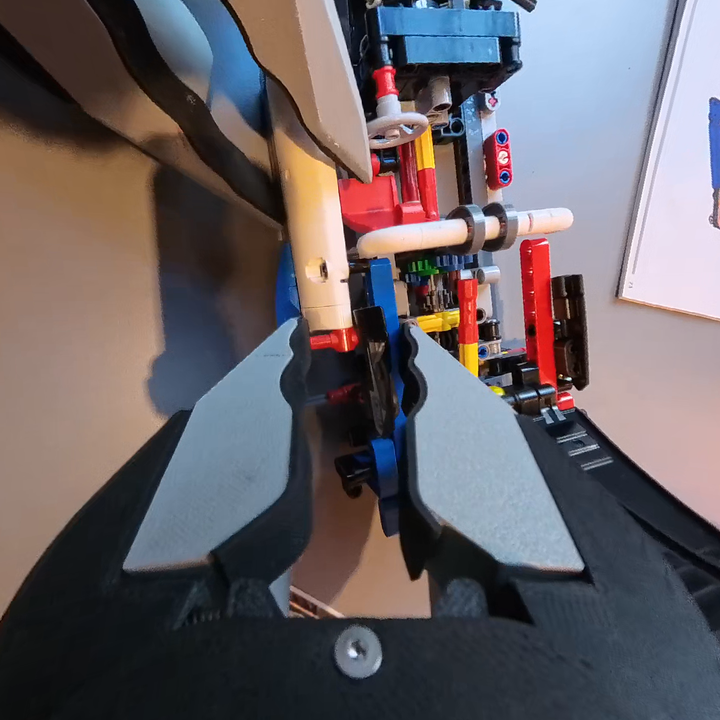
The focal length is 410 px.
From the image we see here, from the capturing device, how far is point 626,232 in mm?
229

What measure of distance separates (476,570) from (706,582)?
0.085 meters

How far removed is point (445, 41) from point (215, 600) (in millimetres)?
170

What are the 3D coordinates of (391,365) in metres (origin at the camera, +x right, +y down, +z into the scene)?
(0.010, 0.002, 0.141)

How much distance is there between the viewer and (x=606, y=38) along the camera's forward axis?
210 mm

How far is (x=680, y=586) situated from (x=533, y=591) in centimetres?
2.2

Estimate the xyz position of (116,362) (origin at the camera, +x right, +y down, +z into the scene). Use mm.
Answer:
(-98, 1, 163)

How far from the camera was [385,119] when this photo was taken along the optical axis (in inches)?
5.27

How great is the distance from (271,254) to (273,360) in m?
0.079

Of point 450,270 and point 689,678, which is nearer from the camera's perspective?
point 689,678

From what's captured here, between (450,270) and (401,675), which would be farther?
(450,270)

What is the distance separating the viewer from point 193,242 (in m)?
0.166

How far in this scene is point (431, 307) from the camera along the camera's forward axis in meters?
0.170

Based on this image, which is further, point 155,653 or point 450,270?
point 450,270

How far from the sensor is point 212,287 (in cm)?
17.0

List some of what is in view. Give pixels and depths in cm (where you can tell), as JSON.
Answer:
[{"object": "pale tabletop", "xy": [24, 303], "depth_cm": 15.2}, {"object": "small pale steering wheel", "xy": [396, 125], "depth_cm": 13.6}, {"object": "blue curved plastic panel", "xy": [388, 467]}]

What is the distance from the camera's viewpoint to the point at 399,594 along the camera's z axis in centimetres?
21.4

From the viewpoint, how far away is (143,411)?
0.168 metres
